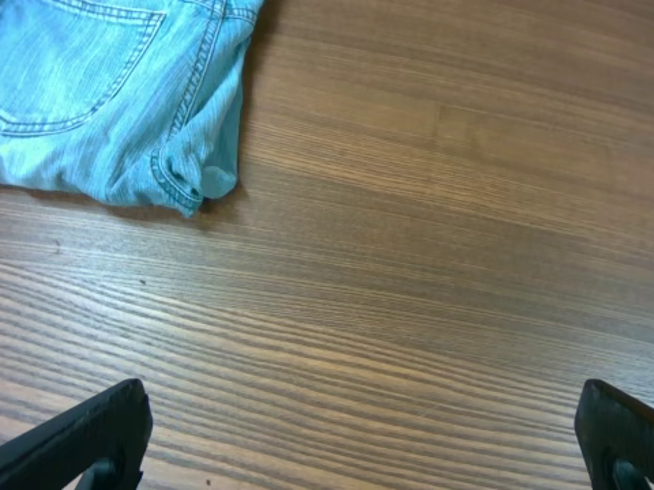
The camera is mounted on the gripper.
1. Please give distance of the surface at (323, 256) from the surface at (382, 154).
104 millimeters.
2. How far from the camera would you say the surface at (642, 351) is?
328 millimeters.
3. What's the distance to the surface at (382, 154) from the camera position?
372 millimeters.
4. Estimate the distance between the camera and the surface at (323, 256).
338 millimeters.
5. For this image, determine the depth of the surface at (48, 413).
292 millimeters.
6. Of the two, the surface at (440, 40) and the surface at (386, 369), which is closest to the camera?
The surface at (386, 369).
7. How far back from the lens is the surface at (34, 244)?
327 millimeters.
